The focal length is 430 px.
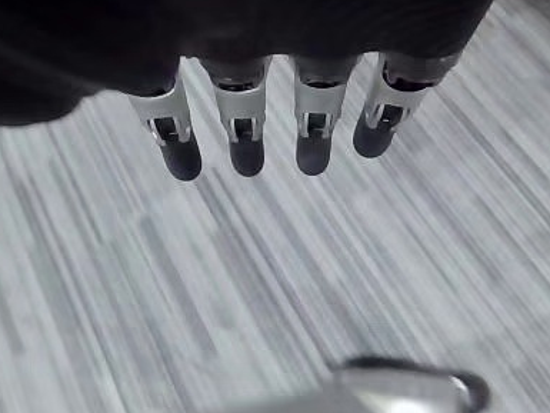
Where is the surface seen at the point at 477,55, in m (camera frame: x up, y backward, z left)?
(0.233, -0.710, -0.316)

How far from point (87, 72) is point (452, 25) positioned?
0.067m

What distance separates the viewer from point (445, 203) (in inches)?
25.02

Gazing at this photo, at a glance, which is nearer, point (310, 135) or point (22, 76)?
point (22, 76)

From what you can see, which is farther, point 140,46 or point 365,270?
point 365,270

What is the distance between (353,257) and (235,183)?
9.40 inches

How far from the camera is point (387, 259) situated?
619 millimetres

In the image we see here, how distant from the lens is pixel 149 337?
2.186 feet

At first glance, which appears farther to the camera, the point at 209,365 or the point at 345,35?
the point at 209,365

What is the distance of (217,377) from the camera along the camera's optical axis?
0.599 metres

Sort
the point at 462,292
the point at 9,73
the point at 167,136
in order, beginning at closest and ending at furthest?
the point at 9,73 < the point at 167,136 < the point at 462,292

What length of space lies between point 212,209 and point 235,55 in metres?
0.648

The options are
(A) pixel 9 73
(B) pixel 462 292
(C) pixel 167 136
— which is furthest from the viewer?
(B) pixel 462 292

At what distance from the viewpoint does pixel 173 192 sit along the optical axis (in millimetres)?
761

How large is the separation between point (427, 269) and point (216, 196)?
356 mm

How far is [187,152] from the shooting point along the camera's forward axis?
0.181 meters

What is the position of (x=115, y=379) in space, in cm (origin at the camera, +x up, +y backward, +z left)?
(-27.3, -65.2, 25.2)

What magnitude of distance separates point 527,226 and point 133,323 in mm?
605

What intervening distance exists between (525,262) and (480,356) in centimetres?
14.7

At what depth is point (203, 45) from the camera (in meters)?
0.078

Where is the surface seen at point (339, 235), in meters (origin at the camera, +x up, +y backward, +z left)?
(-0.045, -0.655, -0.098)

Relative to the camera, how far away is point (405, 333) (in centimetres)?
55.6

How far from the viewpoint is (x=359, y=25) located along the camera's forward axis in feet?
0.264
